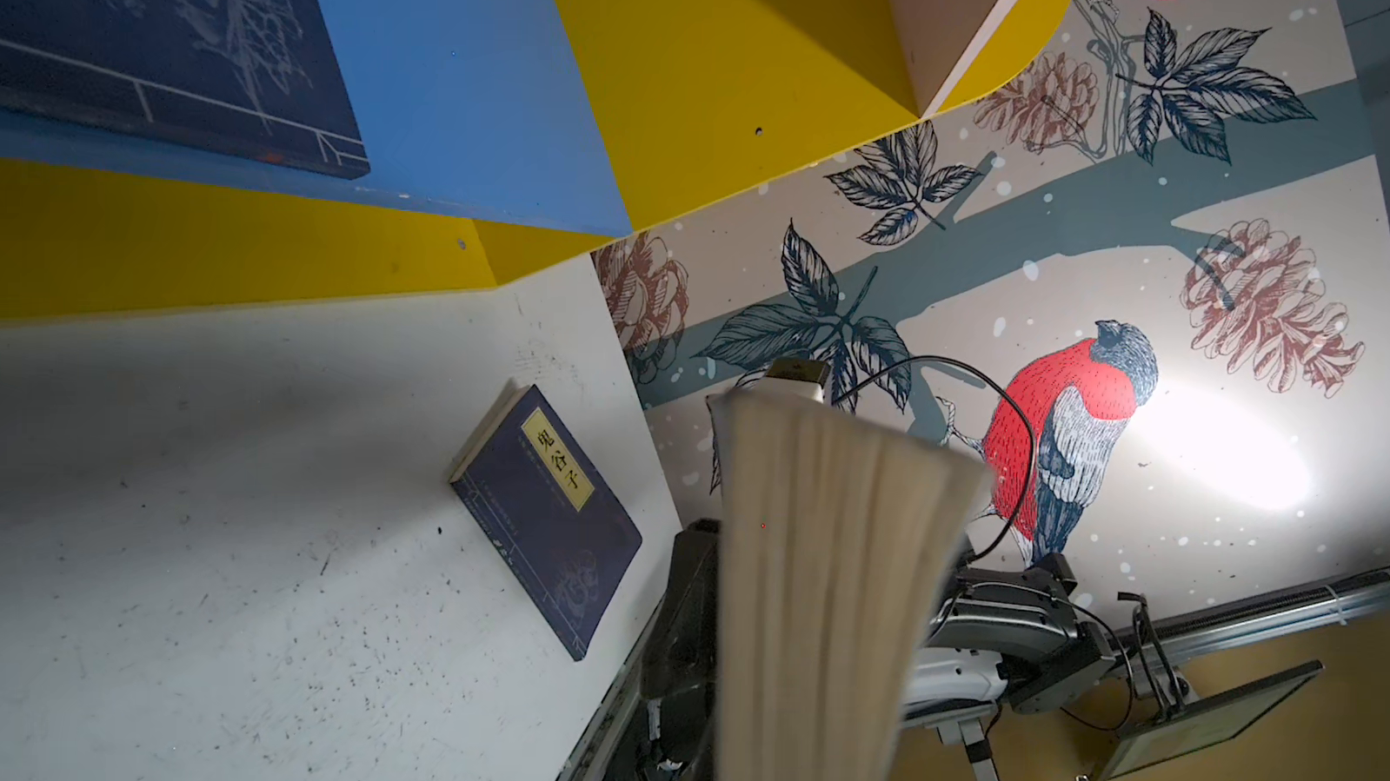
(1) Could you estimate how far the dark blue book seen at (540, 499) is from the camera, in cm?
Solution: 49 centimeters.
